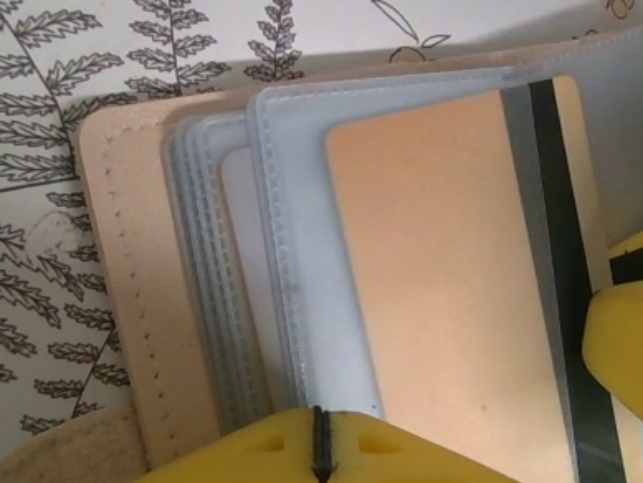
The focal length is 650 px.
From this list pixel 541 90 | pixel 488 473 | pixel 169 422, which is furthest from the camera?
pixel 541 90

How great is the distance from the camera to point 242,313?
95 millimetres

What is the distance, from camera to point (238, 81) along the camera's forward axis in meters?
0.101

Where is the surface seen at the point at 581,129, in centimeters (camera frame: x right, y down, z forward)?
(4.9, -2.1, 12.1)

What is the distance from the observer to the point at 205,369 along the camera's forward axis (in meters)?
0.096

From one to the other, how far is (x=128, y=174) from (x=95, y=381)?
0.098ft

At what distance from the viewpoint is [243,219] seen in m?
0.094

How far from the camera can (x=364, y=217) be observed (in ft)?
0.329

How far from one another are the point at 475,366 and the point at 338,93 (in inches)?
2.01

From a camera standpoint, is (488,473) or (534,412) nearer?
(488,473)

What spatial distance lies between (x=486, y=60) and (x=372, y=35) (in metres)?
0.025

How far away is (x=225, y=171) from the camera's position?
93mm

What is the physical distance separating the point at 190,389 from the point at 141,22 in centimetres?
5.5

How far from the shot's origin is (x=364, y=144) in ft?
0.325

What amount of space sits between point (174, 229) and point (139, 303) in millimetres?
12

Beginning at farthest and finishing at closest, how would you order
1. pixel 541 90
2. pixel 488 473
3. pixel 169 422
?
pixel 541 90 > pixel 169 422 > pixel 488 473

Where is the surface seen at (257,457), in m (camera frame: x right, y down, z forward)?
(-0.008, 0.026, 0.078)

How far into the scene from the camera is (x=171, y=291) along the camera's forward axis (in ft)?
0.308

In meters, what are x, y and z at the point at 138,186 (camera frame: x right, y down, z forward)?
(-0.027, -0.008, 0.092)

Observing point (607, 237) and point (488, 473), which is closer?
point (488, 473)

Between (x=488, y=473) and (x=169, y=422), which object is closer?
(x=488, y=473)

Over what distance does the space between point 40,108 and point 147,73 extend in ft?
0.053

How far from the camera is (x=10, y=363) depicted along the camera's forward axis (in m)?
0.086
